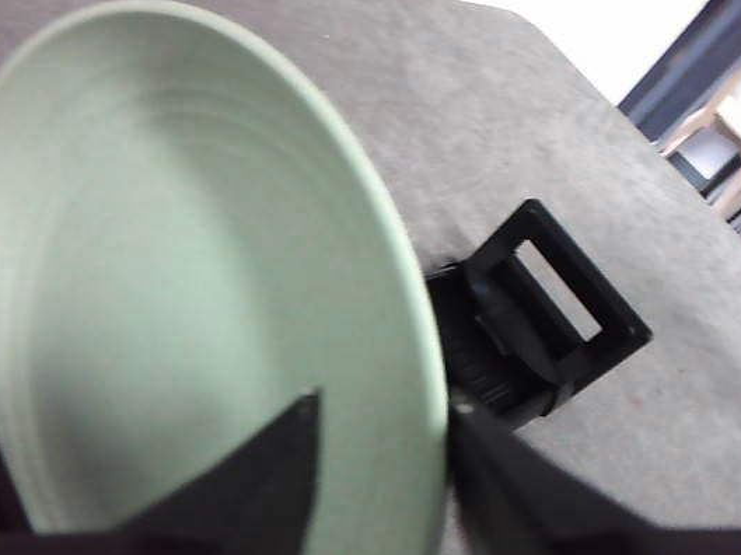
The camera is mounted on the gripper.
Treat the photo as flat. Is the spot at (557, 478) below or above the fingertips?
The spot at (557, 478) appears below the fingertips in the photo.
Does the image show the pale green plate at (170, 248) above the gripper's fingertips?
Yes.
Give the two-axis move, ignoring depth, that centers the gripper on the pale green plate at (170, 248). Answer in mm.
67mm to the left and 12mm up.
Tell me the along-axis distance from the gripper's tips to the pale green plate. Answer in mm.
74mm ahead.
